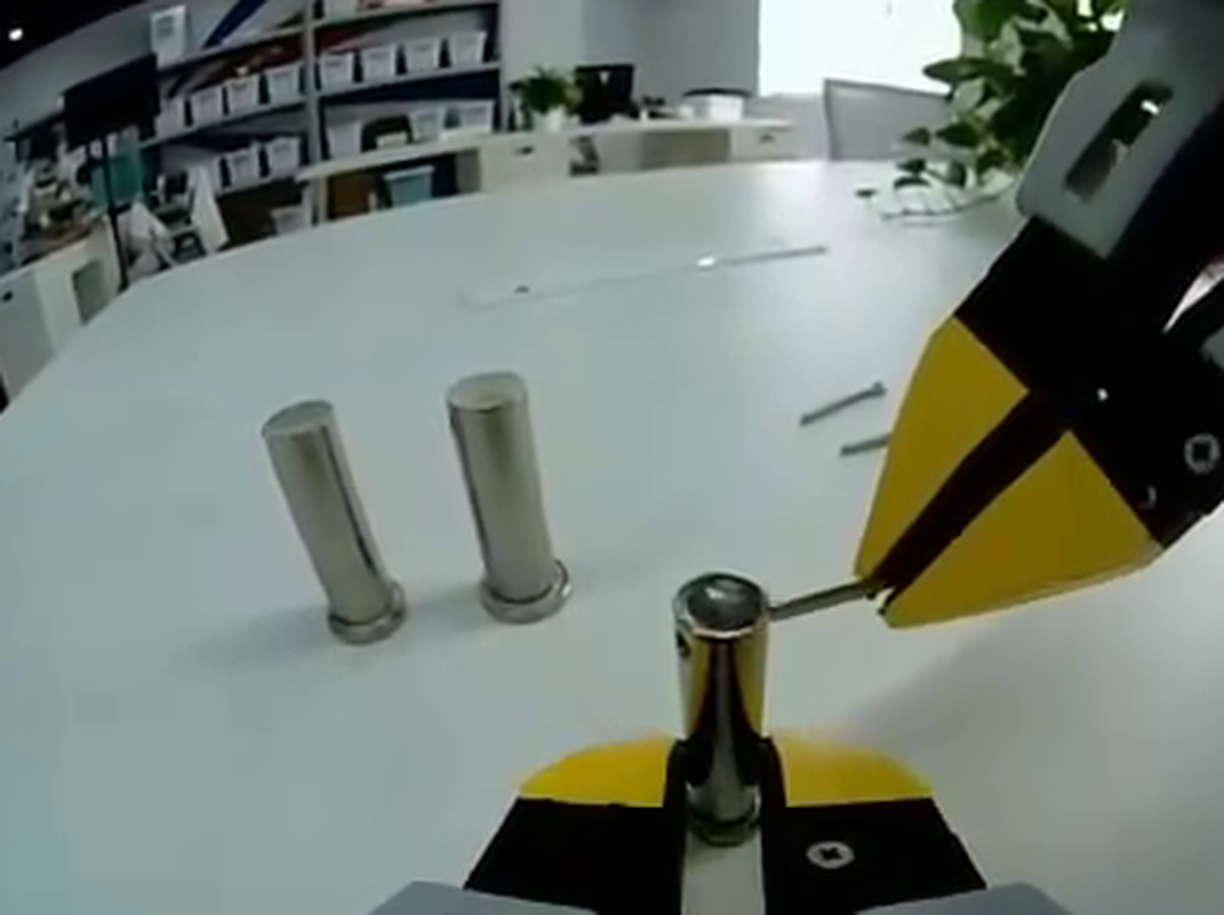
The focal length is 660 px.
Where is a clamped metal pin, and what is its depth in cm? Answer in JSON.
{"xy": [716, 608], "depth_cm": 9.2}
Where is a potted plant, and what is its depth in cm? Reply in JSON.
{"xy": [1031, 38], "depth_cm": 61.5}
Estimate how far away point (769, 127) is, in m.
3.038
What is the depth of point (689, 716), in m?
0.101
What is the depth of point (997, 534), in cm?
8.9
